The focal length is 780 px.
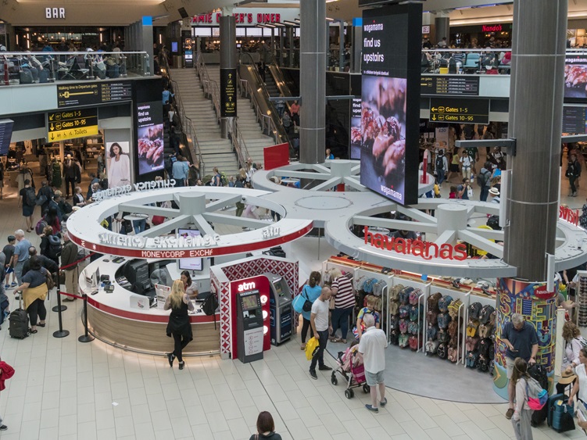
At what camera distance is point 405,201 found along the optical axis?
46.4ft

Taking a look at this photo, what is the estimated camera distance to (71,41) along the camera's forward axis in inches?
1401

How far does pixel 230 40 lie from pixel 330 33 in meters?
15.4

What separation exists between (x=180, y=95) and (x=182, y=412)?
69.0 ft

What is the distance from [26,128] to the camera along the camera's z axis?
19.4m

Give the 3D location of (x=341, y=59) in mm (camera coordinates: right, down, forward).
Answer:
(1743, -5795, 28104)

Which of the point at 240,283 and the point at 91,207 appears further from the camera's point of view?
the point at 91,207

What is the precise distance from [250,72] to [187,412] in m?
23.7

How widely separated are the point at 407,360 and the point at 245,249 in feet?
9.55

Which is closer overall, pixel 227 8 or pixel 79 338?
pixel 79 338

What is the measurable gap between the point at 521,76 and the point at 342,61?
62.6 feet

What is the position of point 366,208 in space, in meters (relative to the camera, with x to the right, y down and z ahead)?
(1.38, -0.22, 14.89)

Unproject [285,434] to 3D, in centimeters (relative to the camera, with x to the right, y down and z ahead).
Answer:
(-9, 251, 913)

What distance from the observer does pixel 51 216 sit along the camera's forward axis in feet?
55.4

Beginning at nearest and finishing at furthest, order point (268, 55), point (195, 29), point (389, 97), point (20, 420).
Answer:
point (20, 420) < point (389, 97) < point (268, 55) < point (195, 29)

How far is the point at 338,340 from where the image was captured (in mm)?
11970

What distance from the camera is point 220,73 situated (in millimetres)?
27842

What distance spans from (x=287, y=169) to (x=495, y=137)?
42.8ft

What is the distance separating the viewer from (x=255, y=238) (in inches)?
480

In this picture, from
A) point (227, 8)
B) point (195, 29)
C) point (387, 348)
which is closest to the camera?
point (387, 348)

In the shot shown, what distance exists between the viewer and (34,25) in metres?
33.5

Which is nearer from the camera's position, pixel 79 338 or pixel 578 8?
pixel 79 338

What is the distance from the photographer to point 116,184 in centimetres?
2200
